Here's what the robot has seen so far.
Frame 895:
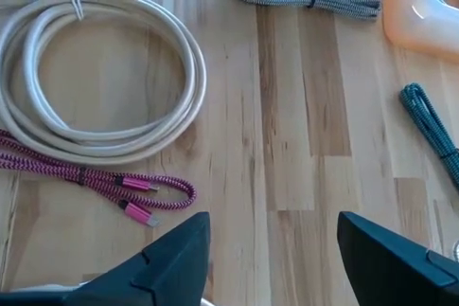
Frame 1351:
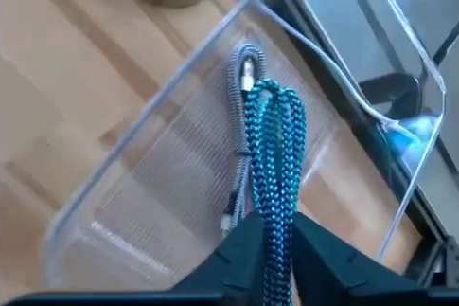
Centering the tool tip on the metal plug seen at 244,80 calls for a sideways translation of 0.6 inches to the left.
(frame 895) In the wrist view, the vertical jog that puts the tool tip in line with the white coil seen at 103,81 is 1.5 inches up.
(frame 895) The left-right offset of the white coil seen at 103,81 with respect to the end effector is 5.1 inches to the left.
